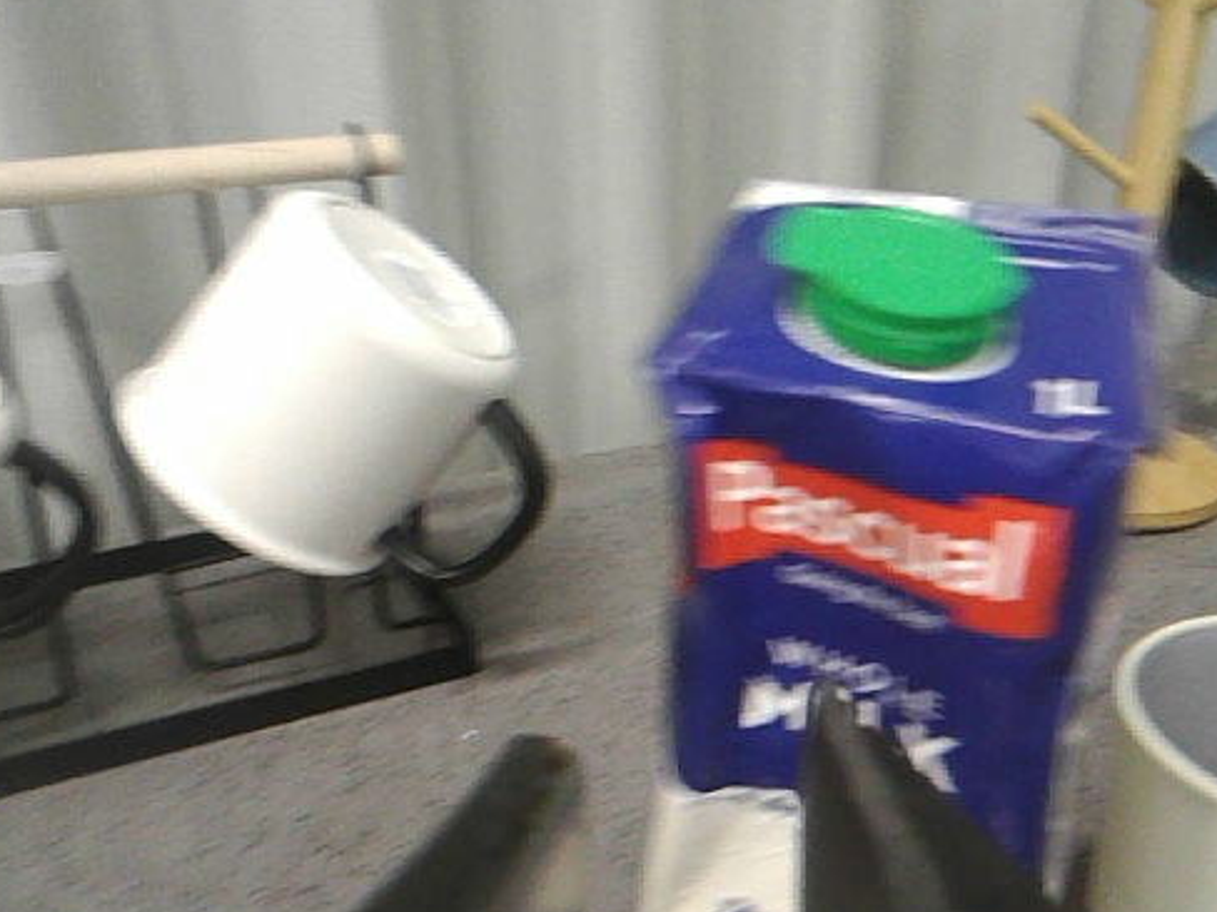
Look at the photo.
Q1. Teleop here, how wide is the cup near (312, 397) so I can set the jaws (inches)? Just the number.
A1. 4.7

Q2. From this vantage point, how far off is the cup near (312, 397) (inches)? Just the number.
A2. 14.2

